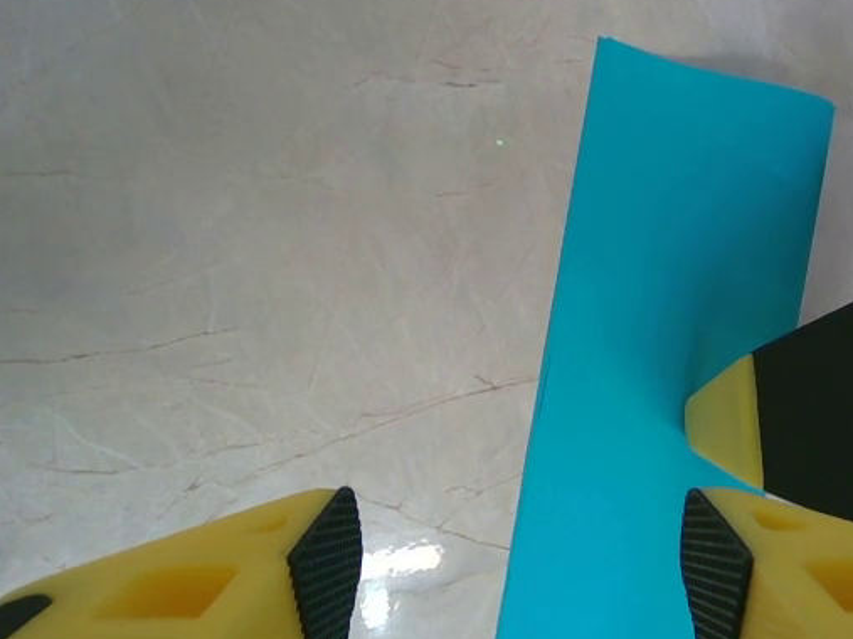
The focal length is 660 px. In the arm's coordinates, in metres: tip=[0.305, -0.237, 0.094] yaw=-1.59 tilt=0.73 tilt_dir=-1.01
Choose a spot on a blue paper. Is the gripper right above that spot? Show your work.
Blue paper: pixel (700, 165)
Where the gripper would land: (322, 405)
Error right in the image ~ 0.127 m
Error up in the image ~ 0.060 m
Image right, in the arm's axes = (cos(yaw), sin(yaw)) = (cos(-1.59), sin(-1.59)) = (-0.019, -1.000)
Image up, in the arm's axes = (-sin(yaw), cos(yaw)) = (1.000, -0.019)
Move = error right * image right + error up * image up = 0.127 * (-0.019, -1.000) + 0.060 * (1.000, -0.019) = (0.058, -0.128) m
New position = tip + move = (0.305, -0.237) + (0.058, -0.128) = (0.363, -0.365) m
Length of the move = sqrt(0.058**2 + (-0.128)**2) = 0.141 m
Lined up (within 0.02 m)? 0.141 >= 0.02, so no
